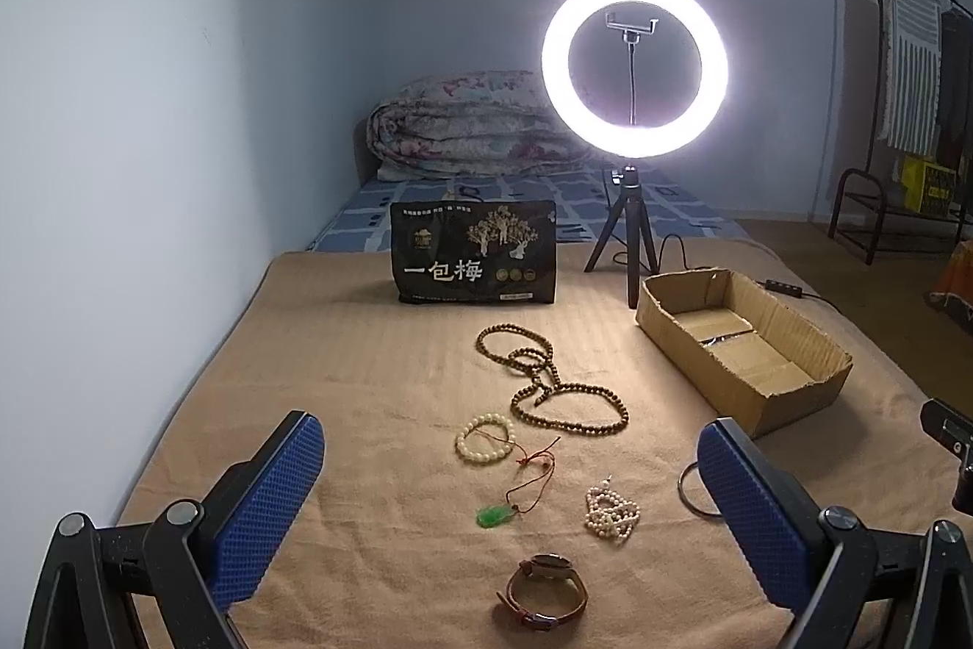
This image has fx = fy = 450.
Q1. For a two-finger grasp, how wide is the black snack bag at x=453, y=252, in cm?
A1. Best guess: 14.4 centimeters.

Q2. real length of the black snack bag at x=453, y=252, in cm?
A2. Best guess, 23.6 centimeters.

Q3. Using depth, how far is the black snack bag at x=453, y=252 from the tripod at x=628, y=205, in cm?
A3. Roughly 26.7 centimeters.

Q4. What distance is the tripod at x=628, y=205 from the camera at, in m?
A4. The depth is 0.647 meters.

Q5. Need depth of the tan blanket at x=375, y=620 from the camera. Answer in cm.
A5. I'd say 25.2 centimeters.

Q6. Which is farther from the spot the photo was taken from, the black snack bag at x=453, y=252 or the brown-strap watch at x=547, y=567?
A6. The black snack bag, it's more distant.

